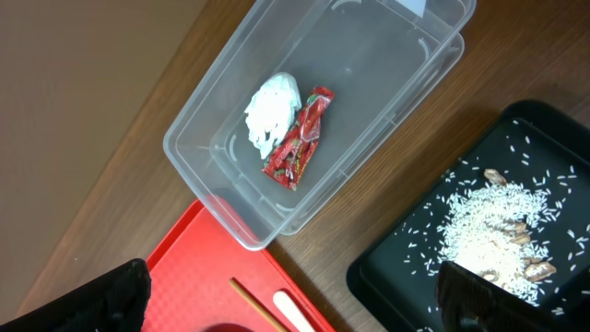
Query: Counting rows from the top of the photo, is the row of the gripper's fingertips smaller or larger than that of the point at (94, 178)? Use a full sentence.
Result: The row number is larger for the gripper's fingertips.
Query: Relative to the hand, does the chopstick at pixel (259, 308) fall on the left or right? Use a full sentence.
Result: The side of the gripper that the chopstick at pixel (259, 308) is on is the left.
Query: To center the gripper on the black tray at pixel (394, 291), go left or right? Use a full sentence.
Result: The lateral correction needed for the black tray at pixel (394, 291) is to the right.
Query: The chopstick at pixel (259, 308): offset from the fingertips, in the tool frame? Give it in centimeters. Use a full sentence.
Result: Measured from the fingertips in the gripper frame, the chopstick at pixel (259, 308) lies 4.7 cm to the left, 28.3 cm down and 22.3 cm forward.
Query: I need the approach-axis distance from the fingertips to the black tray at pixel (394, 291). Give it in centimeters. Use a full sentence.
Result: The forward distance from the fingertips along the approach axis to the black tray at pixel (394, 291) is 18.9 cm.
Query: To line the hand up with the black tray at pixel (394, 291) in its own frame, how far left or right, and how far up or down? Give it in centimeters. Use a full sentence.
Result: To line the gripper up with the black tray at pixel (394, 291) in its own frame, it should move 12.0 cm to the right and 21.3 cm down.
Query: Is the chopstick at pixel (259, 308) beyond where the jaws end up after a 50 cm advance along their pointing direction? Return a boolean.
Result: False
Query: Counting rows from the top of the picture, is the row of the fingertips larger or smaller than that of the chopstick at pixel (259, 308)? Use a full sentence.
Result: The row number is smaller for the fingertips.
